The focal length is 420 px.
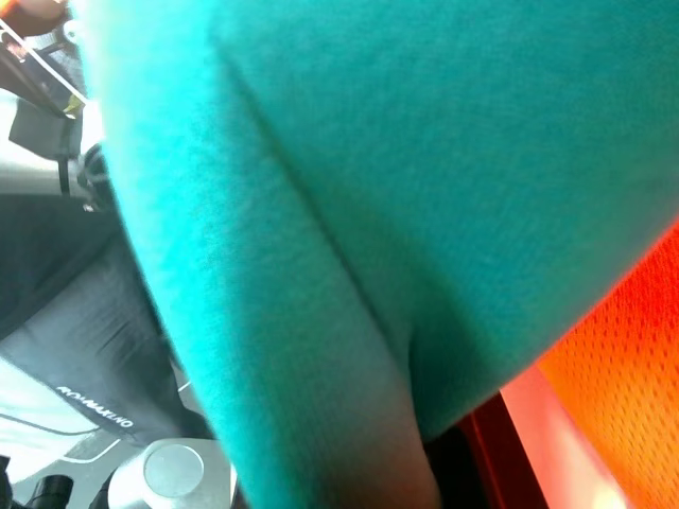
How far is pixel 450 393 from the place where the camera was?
6.6 centimetres

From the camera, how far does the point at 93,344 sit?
60.2 centimetres

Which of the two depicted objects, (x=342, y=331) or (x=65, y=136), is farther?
(x=65, y=136)

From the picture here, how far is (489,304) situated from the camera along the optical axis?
0.198 feet

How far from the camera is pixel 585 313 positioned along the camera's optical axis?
0.066 metres

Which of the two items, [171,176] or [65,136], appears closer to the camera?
[171,176]

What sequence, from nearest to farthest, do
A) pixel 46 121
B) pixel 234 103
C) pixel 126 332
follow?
pixel 234 103 < pixel 46 121 < pixel 126 332

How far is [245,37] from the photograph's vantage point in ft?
0.154

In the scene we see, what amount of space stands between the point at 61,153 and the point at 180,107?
1.044 feet

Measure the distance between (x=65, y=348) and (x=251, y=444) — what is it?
65.5 cm

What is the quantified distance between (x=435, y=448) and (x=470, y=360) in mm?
16

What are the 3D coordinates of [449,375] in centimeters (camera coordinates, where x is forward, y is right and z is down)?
(6.5, 1.8, 1.9)

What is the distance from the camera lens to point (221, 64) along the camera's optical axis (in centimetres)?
4.7

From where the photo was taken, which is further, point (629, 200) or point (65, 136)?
point (65, 136)

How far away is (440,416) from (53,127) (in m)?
0.347

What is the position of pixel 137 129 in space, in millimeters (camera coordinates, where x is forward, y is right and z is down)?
(55, -26, -16)

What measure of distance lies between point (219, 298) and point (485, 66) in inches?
1.73

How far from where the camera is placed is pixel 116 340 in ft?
2.032

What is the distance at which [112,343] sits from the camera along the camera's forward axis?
618 millimetres

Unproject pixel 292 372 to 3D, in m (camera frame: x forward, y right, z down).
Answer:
(0.053, -0.005, 0.015)

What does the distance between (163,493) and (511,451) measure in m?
0.361

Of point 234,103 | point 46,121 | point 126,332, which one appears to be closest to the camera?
point 234,103

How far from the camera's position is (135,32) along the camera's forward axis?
0.052m
